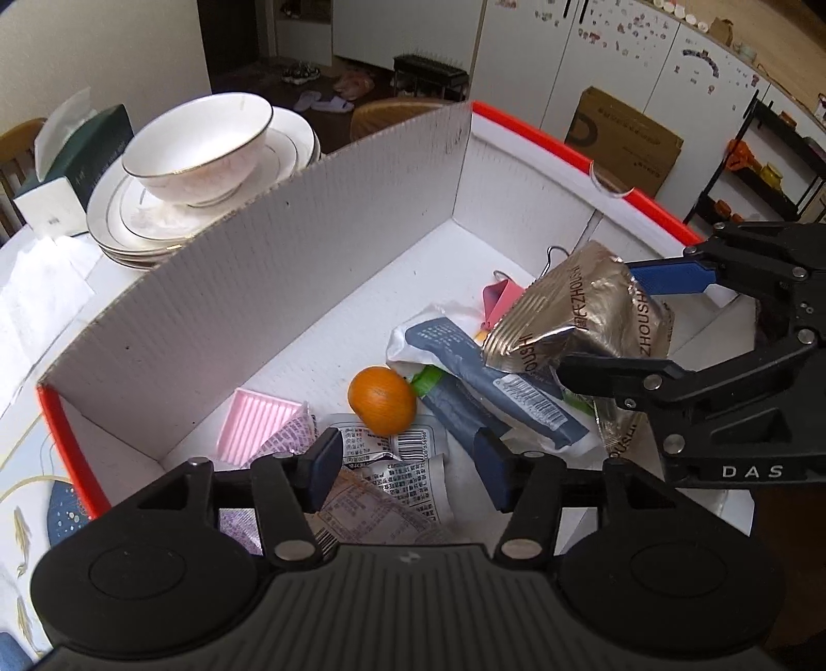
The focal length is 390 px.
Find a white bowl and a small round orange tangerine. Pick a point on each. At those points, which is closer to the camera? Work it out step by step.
White bowl: pixel (199, 150), depth ≈ 24.5 cm
Small round orange tangerine: pixel (382, 399), depth ≈ 18.2 cm
Depths: 18.2 < 24.5
Closer: small round orange tangerine
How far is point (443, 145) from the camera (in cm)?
22.5
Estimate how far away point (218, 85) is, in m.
1.97
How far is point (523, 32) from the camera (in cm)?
122.2
